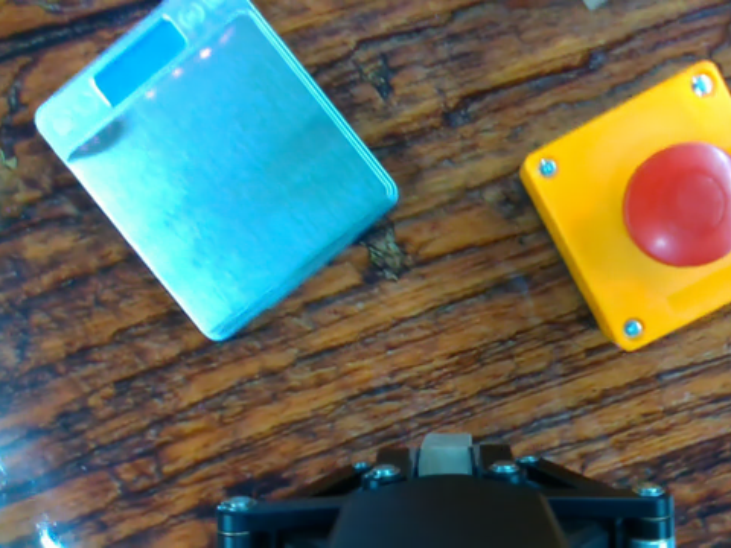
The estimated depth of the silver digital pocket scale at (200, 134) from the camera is 288mm.
